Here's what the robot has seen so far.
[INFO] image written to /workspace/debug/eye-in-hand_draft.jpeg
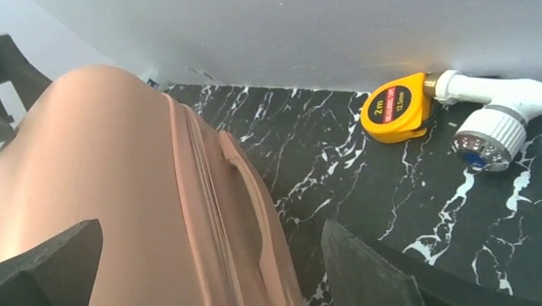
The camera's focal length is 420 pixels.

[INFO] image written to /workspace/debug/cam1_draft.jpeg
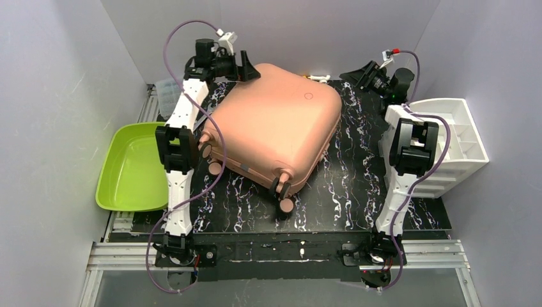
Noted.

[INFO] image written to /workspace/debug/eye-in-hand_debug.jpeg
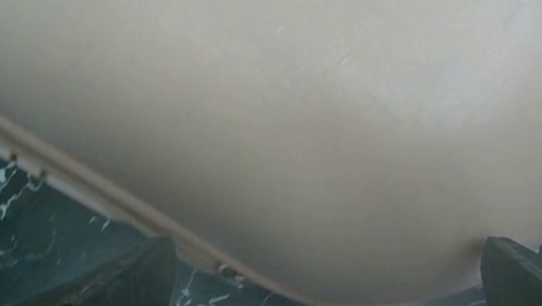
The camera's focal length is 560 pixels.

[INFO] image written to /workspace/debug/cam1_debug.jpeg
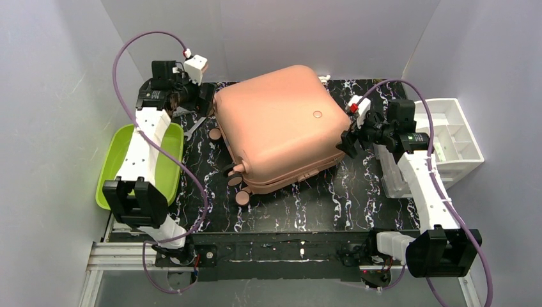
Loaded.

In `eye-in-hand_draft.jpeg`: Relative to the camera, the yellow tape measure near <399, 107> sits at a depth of 37 cm.
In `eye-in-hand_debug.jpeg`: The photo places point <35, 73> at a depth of 15 cm.
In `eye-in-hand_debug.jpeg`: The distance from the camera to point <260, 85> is 14 cm.
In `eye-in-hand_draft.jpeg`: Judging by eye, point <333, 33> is 39 cm from the camera.
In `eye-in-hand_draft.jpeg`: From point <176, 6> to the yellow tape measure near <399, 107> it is 29 cm.
